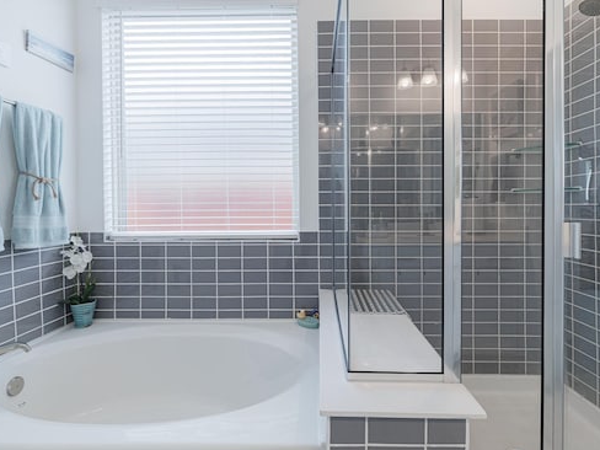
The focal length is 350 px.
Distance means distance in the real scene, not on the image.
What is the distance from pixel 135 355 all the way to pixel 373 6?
1.94 meters

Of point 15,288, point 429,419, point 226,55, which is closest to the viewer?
point 429,419

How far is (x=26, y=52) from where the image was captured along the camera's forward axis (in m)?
1.69

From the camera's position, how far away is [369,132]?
3.81ft

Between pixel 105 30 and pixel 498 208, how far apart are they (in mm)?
2251

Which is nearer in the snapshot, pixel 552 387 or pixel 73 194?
pixel 552 387

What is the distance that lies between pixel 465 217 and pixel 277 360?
1.17 m

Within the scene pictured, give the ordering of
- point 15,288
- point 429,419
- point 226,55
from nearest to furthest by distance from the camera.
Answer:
point 429,419, point 15,288, point 226,55

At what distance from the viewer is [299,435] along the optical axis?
1039 millimetres

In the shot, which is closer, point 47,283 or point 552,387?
point 552,387

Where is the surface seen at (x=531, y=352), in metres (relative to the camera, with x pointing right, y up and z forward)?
(0.79, -0.43, 1.15)

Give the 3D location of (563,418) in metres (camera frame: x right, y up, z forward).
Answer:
(0.78, -0.57, 1.00)

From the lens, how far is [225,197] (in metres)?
2.02

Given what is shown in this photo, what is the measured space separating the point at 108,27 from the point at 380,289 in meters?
2.09

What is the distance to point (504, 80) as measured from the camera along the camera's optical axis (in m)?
1.17

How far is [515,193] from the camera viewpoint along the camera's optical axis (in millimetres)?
1162

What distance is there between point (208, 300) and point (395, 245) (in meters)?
1.27

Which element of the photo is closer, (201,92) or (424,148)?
(424,148)

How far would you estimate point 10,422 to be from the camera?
3.80 feet

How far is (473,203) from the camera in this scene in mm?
1070

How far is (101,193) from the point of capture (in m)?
2.04

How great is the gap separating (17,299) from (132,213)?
0.65m

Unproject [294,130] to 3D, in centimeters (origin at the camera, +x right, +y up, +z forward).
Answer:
(-3, 54, 196)
